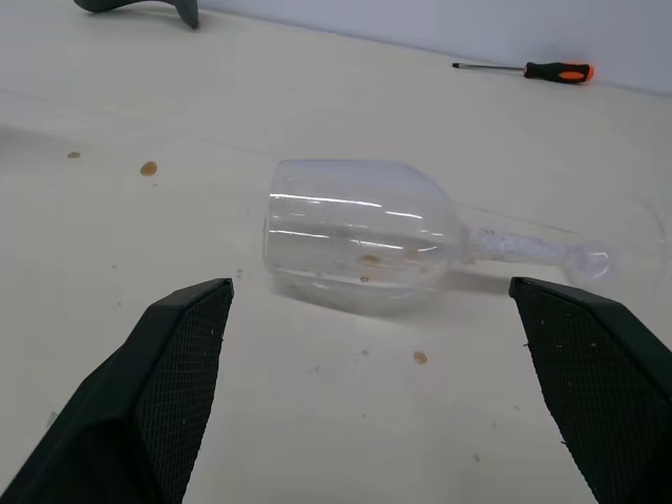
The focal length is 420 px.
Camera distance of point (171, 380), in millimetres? 67
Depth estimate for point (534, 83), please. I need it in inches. 21.3
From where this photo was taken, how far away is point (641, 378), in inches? 2.5
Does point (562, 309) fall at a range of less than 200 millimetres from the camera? Yes
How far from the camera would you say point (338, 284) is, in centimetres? 23.9
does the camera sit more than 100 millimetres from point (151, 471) No
